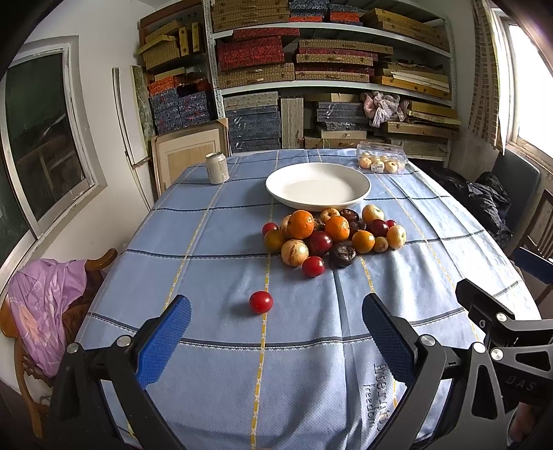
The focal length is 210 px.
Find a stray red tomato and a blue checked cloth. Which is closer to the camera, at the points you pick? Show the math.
Stray red tomato: pixel (260, 300), depth ≈ 26.5 cm
Blue checked cloth: pixel (323, 388), depth ≈ 18.5 cm
Depths: 18.5 < 26.5
Answer: blue checked cloth
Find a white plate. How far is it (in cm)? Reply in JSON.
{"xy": [311, 186], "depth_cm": 53.9}
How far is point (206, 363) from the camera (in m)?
0.22
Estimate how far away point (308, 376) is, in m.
0.20
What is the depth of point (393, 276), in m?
0.30
